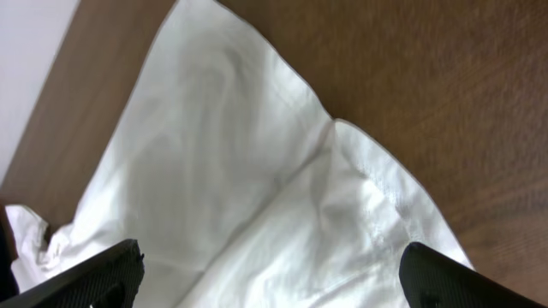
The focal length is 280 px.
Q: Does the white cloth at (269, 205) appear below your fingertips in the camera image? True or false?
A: False.
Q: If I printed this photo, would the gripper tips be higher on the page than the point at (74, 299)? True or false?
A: True.
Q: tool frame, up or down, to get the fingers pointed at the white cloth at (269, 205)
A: The gripper should go down.
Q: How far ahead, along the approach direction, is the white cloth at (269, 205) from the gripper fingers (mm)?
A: Something like 99 mm.
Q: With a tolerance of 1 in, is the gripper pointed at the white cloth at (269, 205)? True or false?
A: false
